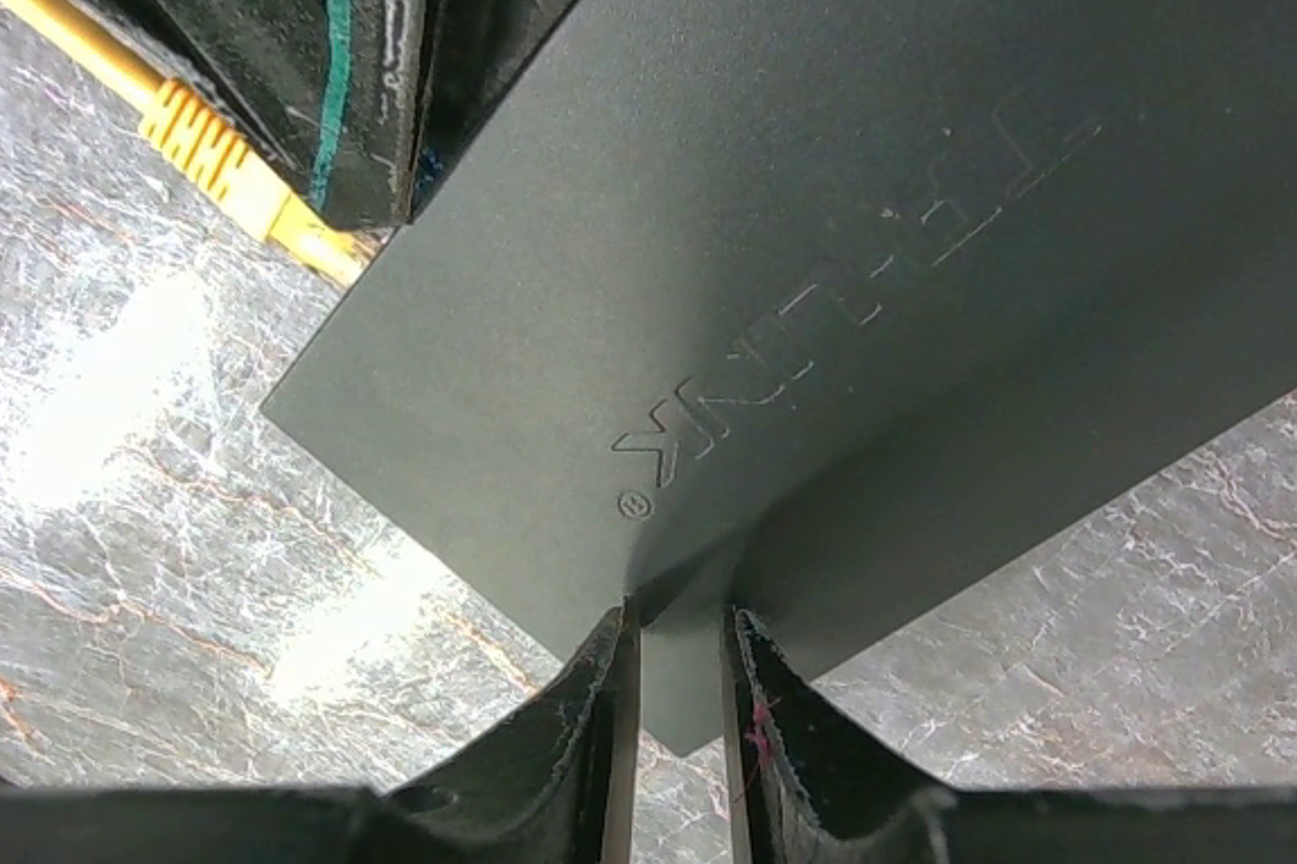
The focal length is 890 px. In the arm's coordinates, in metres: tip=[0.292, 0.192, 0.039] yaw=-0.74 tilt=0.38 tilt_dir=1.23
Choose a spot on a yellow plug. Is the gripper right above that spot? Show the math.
Yellow plug: at (181, 122)
Where the gripper would land: (685, 605)
Offset right in the picture ≈ -0.075 m
Offset up in the picture ≈ 0.078 m
Picture right, in the arm's axes = (cos(yaw), sin(yaw)) = (cos(-0.74), sin(-0.74)) = (0.738, -0.674)
Picture up, in the arm's axes = (-sin(yaw), cos(yaw)) = (0.674, 0.738)
Move = offset right × picture right + offset up × picture up = -0.075 × (0.738, -0.674) + 0.078 × (0.674, 0.738) = (-0.003, 0.108) m
Goal = tip + move = (0.292, 0.192) + (-0.003, 0.108) = (0.289, 0.300) m
Length of the move = √((-0.003)² + 0.108²) = 0.108 m
Lined up (within 0.02 m)? 0.108 ≥ 0.02, so no
